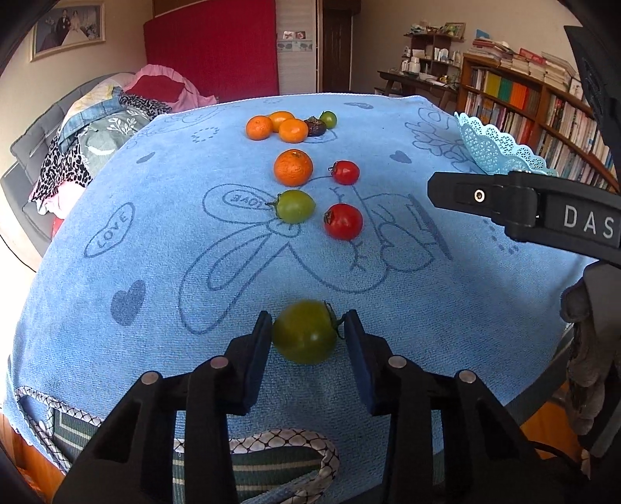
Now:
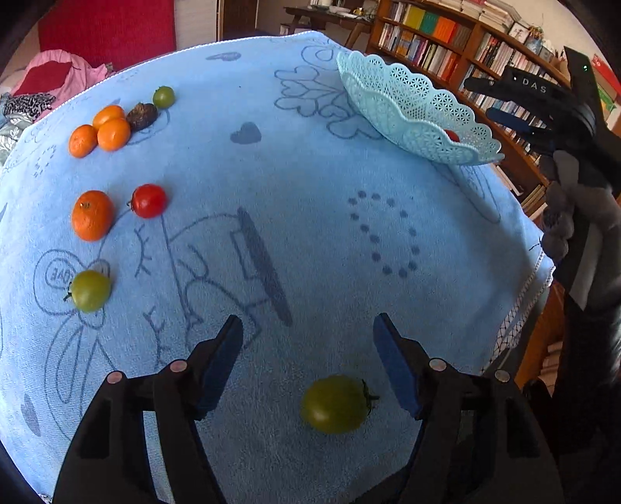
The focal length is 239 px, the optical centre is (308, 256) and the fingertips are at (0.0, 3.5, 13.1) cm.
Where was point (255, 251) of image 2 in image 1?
[424, 217]
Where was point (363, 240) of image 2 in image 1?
[485, 227]
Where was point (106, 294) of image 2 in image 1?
[307, 217]
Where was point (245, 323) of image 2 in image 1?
[424, 253]
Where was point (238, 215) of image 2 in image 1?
[409, 197]
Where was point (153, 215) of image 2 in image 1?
[347, 183]
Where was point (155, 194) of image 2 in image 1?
[354, 168]
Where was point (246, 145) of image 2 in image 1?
[402, 163]
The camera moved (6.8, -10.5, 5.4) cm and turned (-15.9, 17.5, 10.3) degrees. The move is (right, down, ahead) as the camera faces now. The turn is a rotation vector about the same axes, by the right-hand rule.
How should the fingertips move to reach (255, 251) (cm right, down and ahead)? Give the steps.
In image 1: (424, 217)
Lens distortion: small
Without the rotation = (424, 217) rotated by (15.9, -17.5, -10.3) degrees = (335, 136)
Disparity in y = 136 - 251 = -115 px
Pixels from centre = 136 - 256 = -120 px
Depth = (focal length × move down - pixels from centre × move ahead) / disparity = (239 × (-10.5) - (-120) × 5.4) / (-115) = (-2509.5 - (-648)) / (-115) = -1861.5 / (-115) = 16.2 cm
Right of the camera = (x - centre x) × depth / focal length = (255 - 308) × 16.2 / 239 = -3.6 cm
Down from the camera = (y - centre y) × depth / focal length = (251 - 256) × 16.2 / 239 = -0.3 cm
Offset = (right, down, depth) - fingertips = (-3.6, -0.3, 16.2) - (0.0, 3.5, 13.1) = (-3.6, -3.8, 3.1) cm
Between the fingers? no
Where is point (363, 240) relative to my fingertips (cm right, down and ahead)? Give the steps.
In image 1: (485, 227)
Lens distortion: too large to triangulate
Estimated depth ≈ 17.1 cm
Right of the camera ≈ 4.1 cm
Down from the camera ≈ -1.2 cm
Offset = (right, down, depth) - fingertips = (4.1, -1.2, 17.1) - (0.0, 3.5, 13.1) = (4.1, -4.7, 4.0) cm
Between the fingers? no
